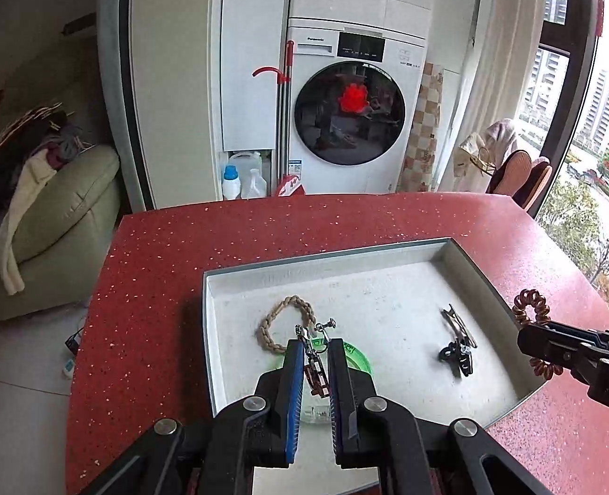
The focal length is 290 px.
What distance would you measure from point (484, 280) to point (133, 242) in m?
0.443

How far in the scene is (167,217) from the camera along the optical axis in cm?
39.1

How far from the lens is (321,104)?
1.112 meters

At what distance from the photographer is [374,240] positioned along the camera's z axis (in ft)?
1.207

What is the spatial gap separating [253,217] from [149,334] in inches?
8.38

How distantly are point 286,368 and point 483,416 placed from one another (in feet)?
0.709

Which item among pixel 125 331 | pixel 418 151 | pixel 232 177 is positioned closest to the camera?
pixel 125 331

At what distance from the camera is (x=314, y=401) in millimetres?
194

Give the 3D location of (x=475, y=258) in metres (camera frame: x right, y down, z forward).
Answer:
(0.241, 0.011, 0.357)

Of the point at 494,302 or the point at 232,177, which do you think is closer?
the point at 494,302

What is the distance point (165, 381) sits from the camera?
21.1 cm

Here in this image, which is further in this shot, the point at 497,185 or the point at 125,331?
the point at 497,185

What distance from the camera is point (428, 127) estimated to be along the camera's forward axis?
1.269 meters

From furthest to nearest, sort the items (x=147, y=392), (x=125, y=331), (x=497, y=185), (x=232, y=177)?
1. (x=232, y=177)
2. (x=497, y=185)
3. (x=125, y=331)
4. (x=147, y=392)

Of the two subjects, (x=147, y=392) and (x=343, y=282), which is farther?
(x=343, y=282)

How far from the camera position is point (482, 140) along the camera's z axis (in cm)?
93.0

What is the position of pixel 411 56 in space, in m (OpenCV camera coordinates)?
(0.440, -0.834, 0.986)

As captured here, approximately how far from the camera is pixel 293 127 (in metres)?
1.162

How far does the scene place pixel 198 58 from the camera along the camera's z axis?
69.5 centimetres

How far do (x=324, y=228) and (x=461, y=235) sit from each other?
0.693ft

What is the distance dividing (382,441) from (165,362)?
0.226 m

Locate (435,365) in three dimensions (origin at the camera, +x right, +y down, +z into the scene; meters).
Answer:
(0.120, 0.106, 0.229)

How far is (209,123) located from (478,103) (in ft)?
3.631
